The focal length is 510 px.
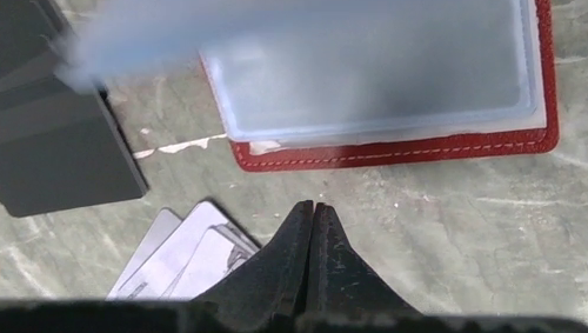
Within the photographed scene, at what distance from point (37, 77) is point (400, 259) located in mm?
154

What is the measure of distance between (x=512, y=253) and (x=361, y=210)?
0.166 ft

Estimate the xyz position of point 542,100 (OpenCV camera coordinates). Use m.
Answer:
(0.064, -0.017, 0.125)

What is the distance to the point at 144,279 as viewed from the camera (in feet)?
0.76

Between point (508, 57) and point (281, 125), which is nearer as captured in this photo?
point (508, 57)

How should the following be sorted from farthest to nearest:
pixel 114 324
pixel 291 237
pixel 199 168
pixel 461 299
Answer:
1. pixel 199 168
2. pixel 461 299
3. pixel 291 237
4. pixel 114 324

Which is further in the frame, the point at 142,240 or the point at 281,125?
the point at 142,240

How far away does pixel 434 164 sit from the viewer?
6.06 inches

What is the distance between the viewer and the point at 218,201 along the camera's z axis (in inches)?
7.74

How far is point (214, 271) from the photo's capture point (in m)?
0.21

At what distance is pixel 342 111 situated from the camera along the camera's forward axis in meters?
0.14

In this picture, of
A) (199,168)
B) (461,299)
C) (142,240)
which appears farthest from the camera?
(142,240)

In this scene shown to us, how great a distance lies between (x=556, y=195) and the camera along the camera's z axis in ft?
0.47

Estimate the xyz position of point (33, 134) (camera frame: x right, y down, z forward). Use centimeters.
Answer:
(-10.6, -1.3, 21.7)

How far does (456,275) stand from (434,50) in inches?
3.25

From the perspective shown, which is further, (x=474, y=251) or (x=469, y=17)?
(x=474, y=251)

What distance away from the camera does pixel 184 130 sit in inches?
7.40

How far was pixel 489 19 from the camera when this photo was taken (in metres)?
0.12

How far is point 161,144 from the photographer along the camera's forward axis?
19.5 cm

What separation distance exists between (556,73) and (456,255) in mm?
67

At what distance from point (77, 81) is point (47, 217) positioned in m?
0.08

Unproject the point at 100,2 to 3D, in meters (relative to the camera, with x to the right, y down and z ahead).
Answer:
(-0.066, -0.056, 0.178)
